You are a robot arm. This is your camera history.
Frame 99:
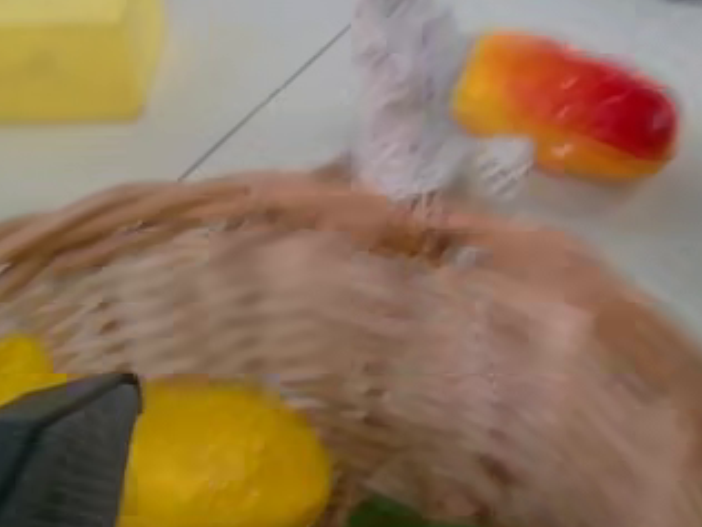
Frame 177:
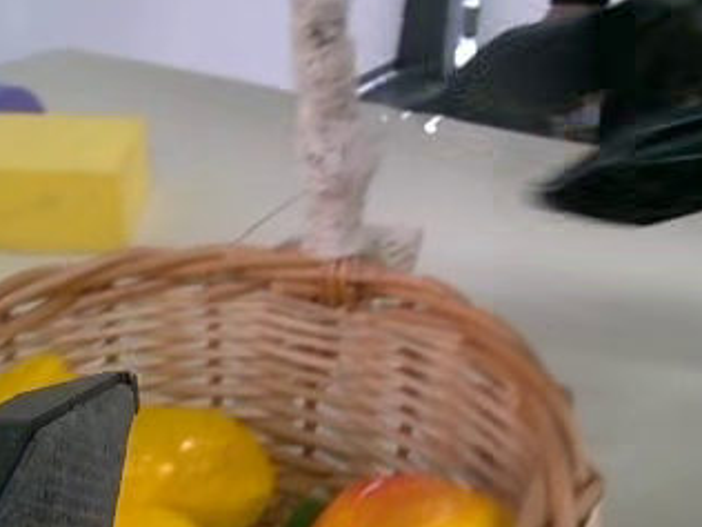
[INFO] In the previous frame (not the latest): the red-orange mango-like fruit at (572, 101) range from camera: 366 mm.
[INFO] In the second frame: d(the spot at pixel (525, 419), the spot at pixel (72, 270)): 148 mm.
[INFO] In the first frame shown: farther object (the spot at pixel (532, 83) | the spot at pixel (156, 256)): The spot at pixel (532, 83).
